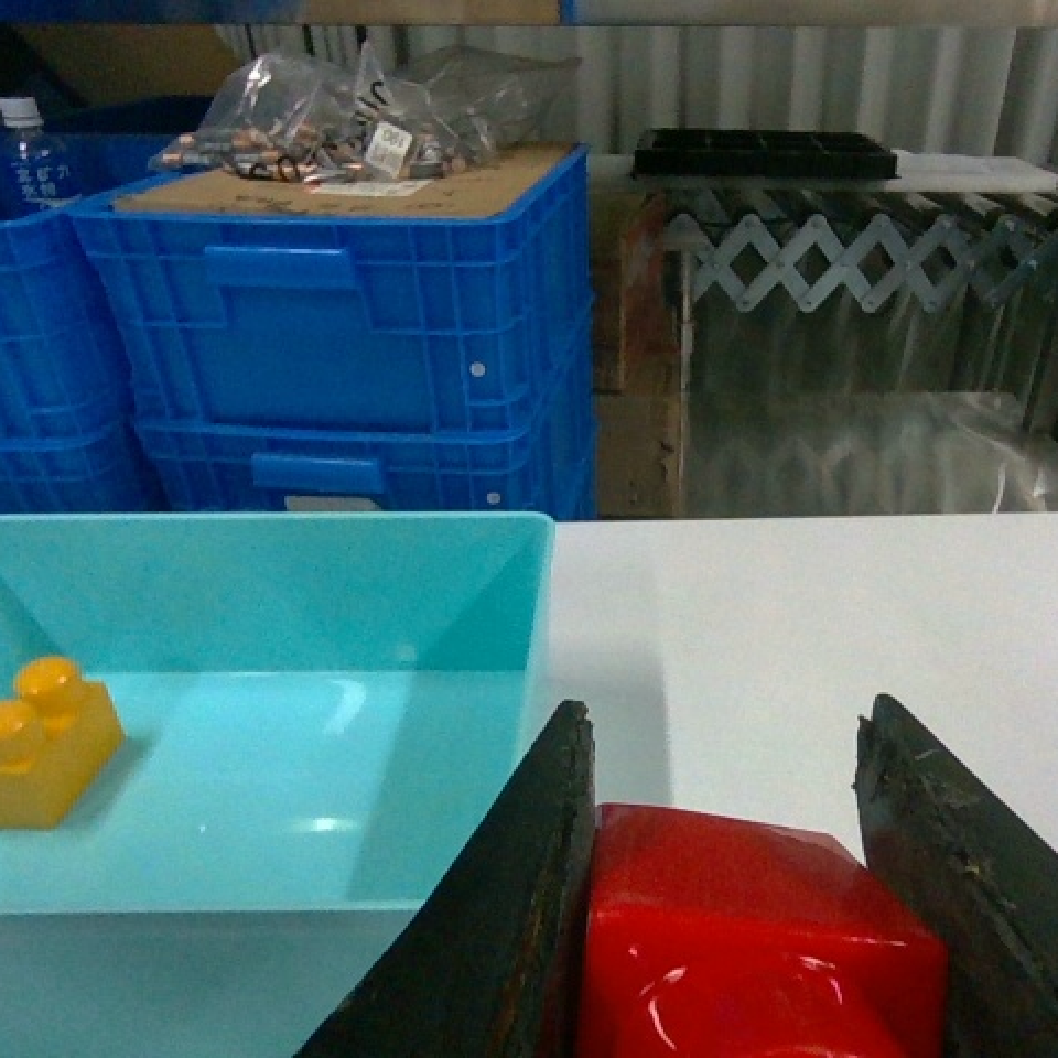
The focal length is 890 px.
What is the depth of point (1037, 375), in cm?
136.9
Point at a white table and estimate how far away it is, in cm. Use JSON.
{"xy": [981, 640], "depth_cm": 54.8}
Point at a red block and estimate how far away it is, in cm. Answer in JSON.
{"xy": [750, 937], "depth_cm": 7.6}
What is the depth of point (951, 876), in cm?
7.3
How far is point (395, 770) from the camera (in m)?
0.44
